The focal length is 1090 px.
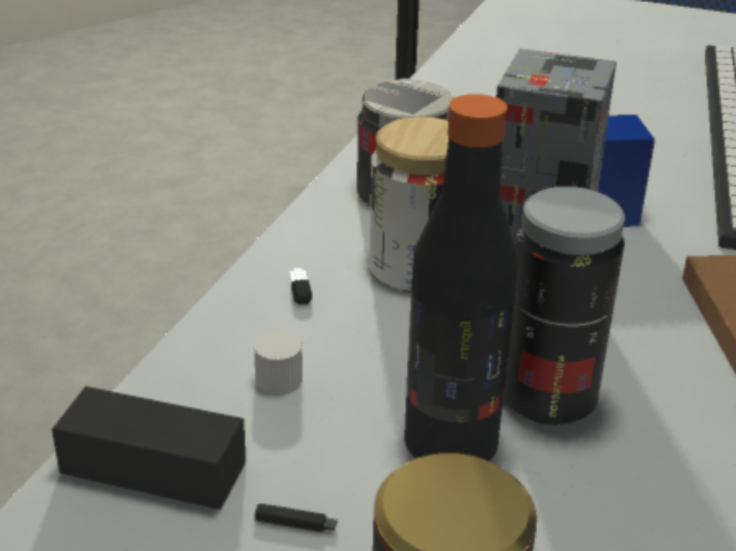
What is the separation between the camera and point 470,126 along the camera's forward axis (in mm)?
562

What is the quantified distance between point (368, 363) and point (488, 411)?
0.427 ft

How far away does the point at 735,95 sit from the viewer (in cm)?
111.8

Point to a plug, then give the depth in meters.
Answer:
(293, 517), 0.626 meters

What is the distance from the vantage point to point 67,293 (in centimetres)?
214.0

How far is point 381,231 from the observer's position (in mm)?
814

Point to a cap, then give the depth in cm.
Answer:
(278, 362), 71.4 cm

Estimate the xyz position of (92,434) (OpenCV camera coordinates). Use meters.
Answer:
(-0.162, 0.093, 0.638)

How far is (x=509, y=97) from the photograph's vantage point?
708 mm

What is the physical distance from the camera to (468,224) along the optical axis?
1.932 feet

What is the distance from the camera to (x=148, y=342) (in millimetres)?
2012

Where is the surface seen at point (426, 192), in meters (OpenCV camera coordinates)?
(0.042, -0.060, 0.780)

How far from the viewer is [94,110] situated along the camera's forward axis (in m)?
2.86

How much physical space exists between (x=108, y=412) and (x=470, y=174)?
0.26 m

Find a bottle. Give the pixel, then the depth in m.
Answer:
[463, 295], 0.600 m

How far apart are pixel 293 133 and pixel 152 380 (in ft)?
6.79

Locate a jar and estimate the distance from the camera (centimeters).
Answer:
(563,303), 65.2 centimeters

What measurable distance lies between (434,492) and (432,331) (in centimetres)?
13.7
